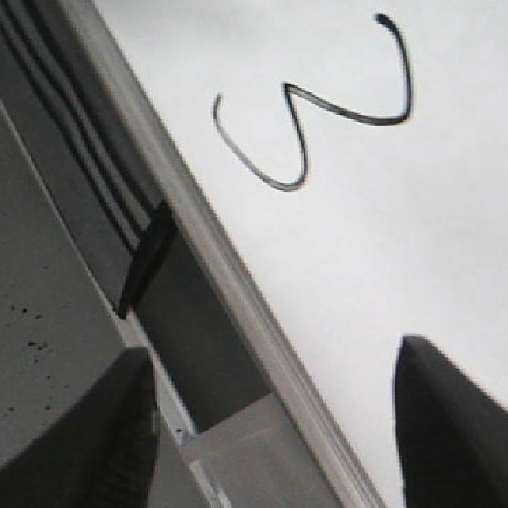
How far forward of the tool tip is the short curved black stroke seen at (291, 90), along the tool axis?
About 21 centimeters, forward only.

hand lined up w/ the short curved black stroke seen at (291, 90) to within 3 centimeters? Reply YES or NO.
YES

